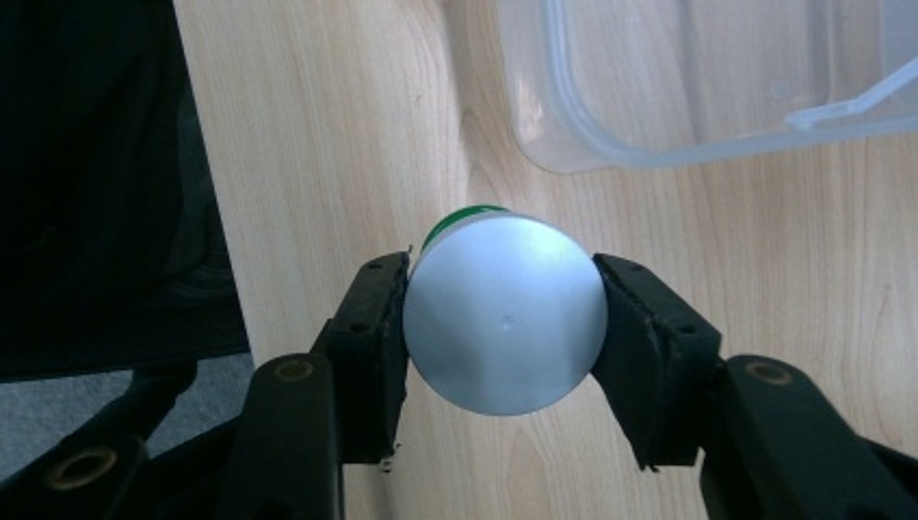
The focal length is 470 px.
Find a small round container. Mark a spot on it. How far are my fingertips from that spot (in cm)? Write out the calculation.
Where the fingertips would meet: at (495, 287), depth ~ 11.2 cm
Small round container: at (505, 297), depth ~ 8.8 cm
Forward = object depth - fingertip depth = 8.8 - 11.2 = -2.4 cm
Right of the fingertips ~ 0.0 cm
Down from the fingertips ~ 0.1 cm
Straight-line distance = sqrt(forward**2 + right**2 + down**2) = sqrt((-2.4)**2 + 0.0**2 + 0.1**2) = 2.4 cm
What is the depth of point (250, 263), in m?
0.25
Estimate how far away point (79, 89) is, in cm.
26.4
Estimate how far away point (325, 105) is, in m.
0.24
